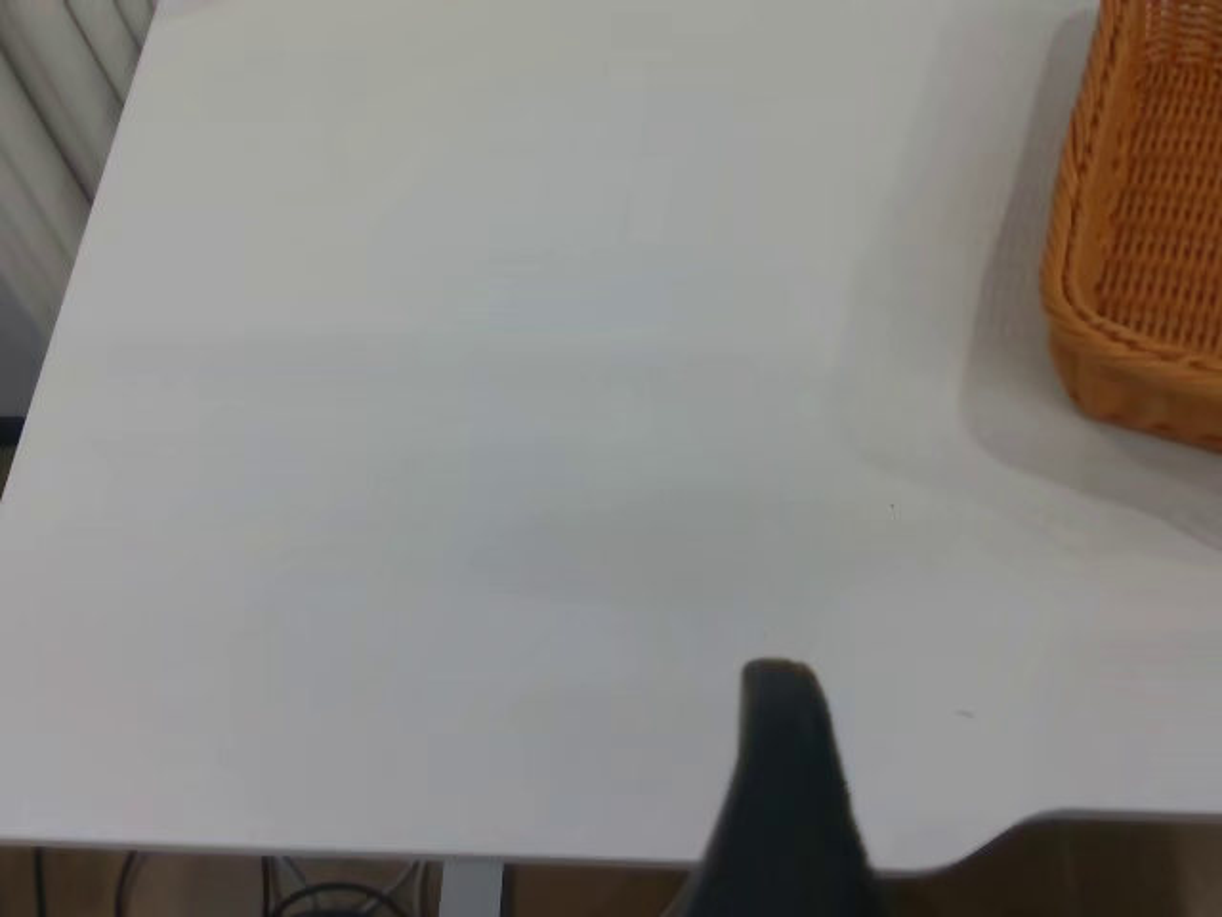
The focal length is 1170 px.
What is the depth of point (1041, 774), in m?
0.49
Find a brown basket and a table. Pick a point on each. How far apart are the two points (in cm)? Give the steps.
Brown basket: pixel (1148, 230), depth ~ 58.3 cm
Table: pixel (478, 383), depth ~ 59.9 cm
Offset across the image ~ 34.2 cm
Depth offset = 59.9 - 58.3 = 1.6 cm
Total distance = sqrt(offset across the image**2 + depth offset**2) = sqrt(34.2**2 + 1.6**2) = 34.2 cm
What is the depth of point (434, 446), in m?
0.58
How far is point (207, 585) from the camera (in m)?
0.54
